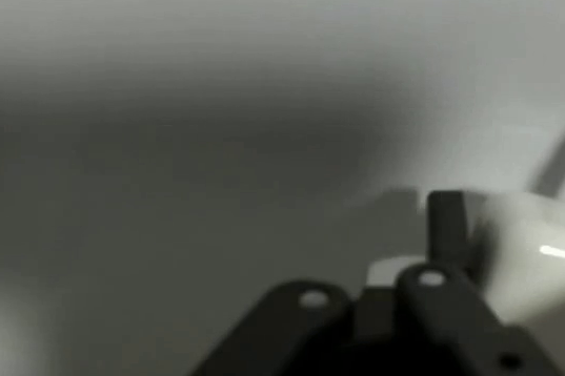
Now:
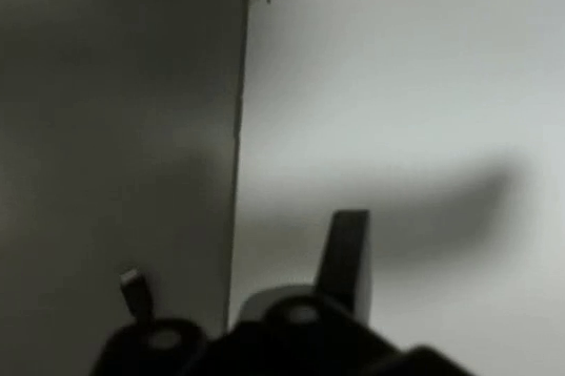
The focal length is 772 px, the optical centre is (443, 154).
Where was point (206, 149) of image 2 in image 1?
out of view
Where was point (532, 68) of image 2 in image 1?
out of view
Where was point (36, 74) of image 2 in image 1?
out of view
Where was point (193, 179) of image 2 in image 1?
out of view
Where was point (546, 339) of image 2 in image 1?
out of view
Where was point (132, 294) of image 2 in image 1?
out of view
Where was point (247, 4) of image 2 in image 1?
out of view
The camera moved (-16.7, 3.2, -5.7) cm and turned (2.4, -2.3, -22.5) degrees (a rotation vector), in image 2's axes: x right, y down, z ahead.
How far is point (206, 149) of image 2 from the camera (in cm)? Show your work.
Same point in image 1: out of view, so can't triangulate
Depth: about 26.2 cm
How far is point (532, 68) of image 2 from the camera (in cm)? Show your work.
Same point in image 1: out of view, so can't triangulate
Depth: about 24.5 cm
